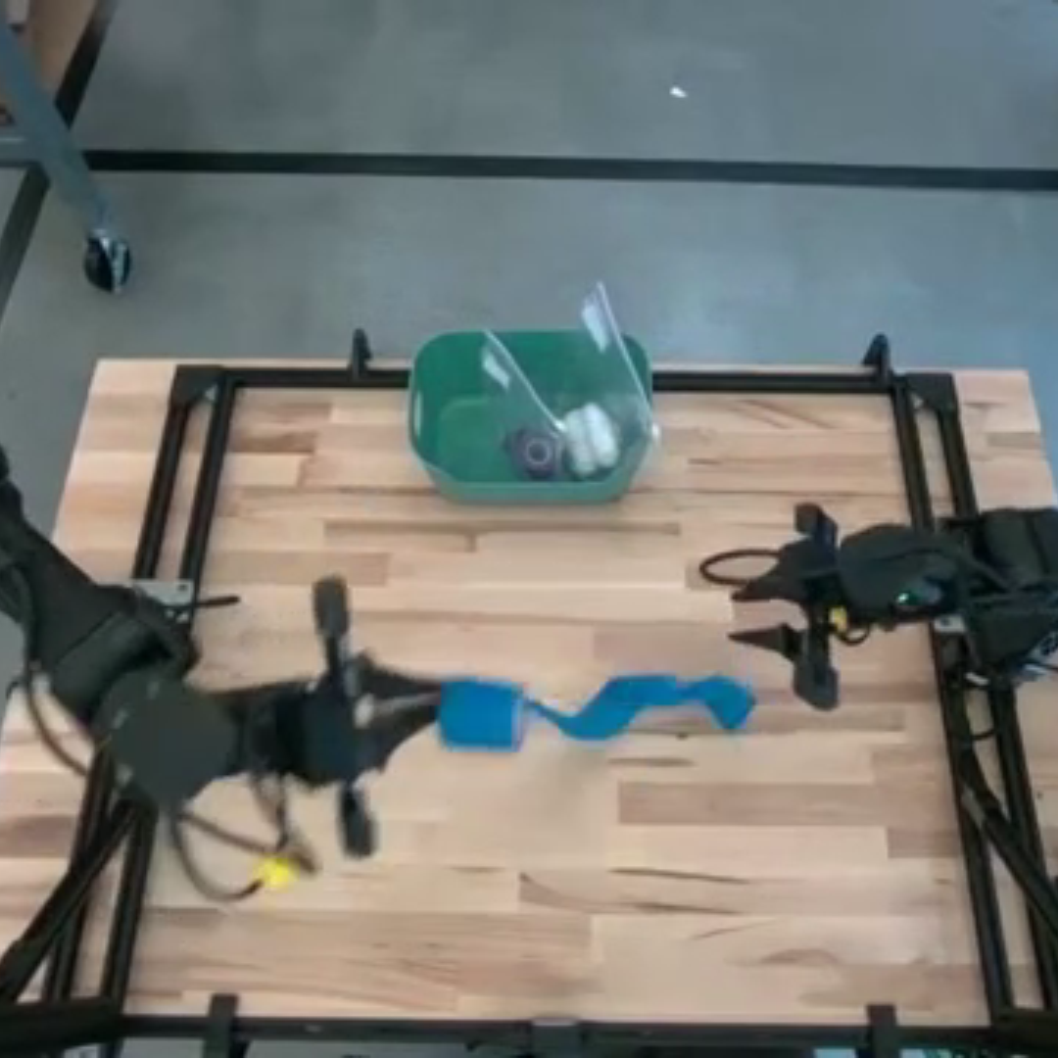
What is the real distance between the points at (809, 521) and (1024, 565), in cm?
19.0
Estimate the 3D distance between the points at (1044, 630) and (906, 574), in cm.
29.6
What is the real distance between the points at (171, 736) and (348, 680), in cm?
13.5
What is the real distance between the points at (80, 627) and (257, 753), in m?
0.136
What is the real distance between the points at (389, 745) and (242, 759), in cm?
9.1
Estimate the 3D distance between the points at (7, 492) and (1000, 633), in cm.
89.2
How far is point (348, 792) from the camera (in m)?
0.624
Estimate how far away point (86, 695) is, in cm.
56.9
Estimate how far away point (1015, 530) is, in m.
0.715
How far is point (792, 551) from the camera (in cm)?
77.9
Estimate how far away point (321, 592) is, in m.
0.589
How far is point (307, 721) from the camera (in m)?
0.539
